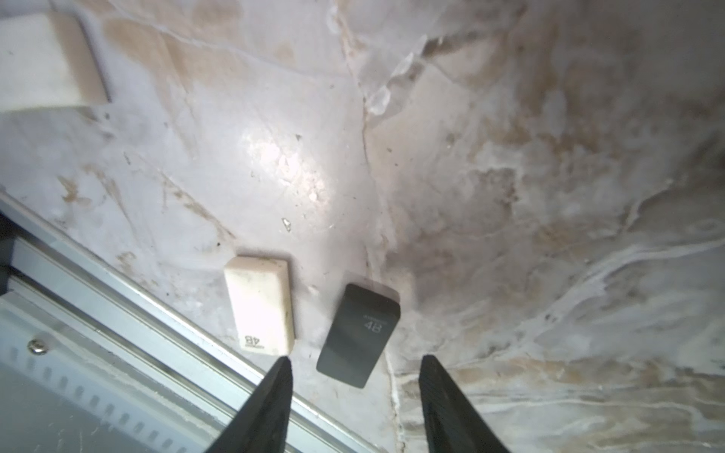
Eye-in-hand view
In the actual world, the surface at (x=559, y=99) is how far from the surface at (x=590, y=41)?
The distance is about 1.4 centimeters.
Depth reading at the surface at (x=437, y=94)?
The depth is 8.0 centimeters.
Give me the range from the camera to the surface at (x=559, y=99).
Roughly 7.7 centimeters.
Is the camera closer to the surface at (x=590, y=41) than to the surface at (x=578, y=313)?
Yes.
If you measured from the camera, how much farther would the surface at (x=267, y=264) be than the surface at (x=469, y=149)?
By about 2.2 centimeters.
How far into the scene is the surface at (x=240, y=221), counting from the camera?
Roughly 10.7 centimeters.
In three-dimensional space, how far apart are the surface at (x=267, y=264) and the surface at (x=469, y=149)?
Roughly 8.8 centimeters in a straight line.
